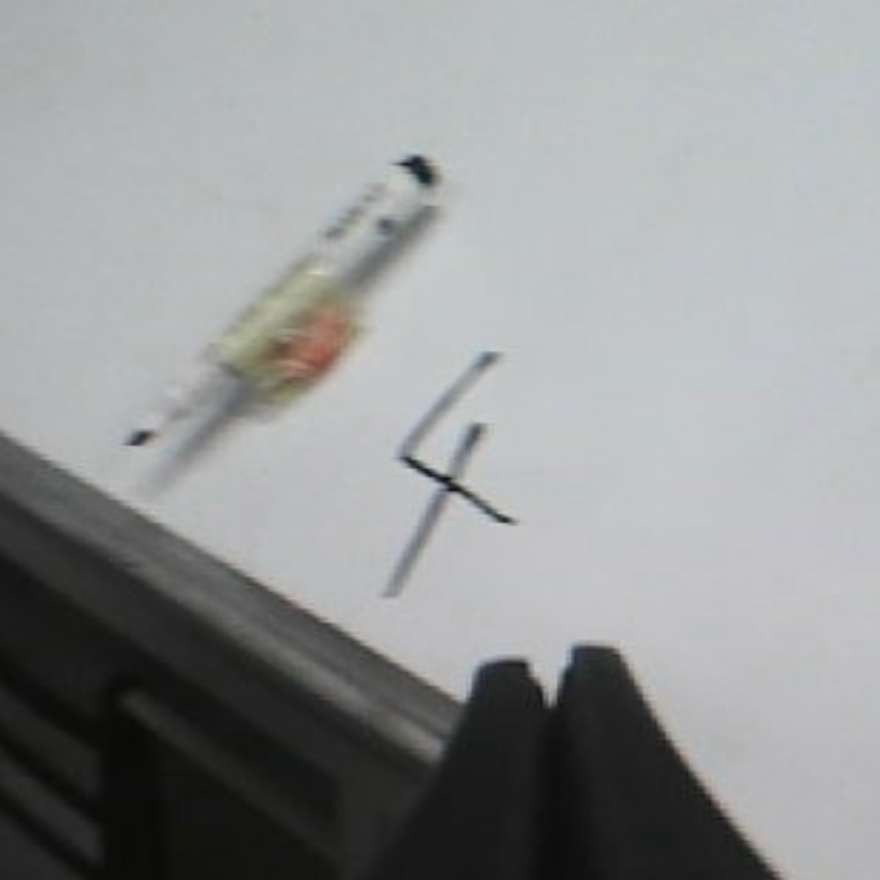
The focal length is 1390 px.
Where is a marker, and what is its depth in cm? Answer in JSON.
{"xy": [298, 327], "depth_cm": 45.0}
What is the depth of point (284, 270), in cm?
49.1
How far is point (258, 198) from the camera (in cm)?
51.5
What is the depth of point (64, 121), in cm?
59.7
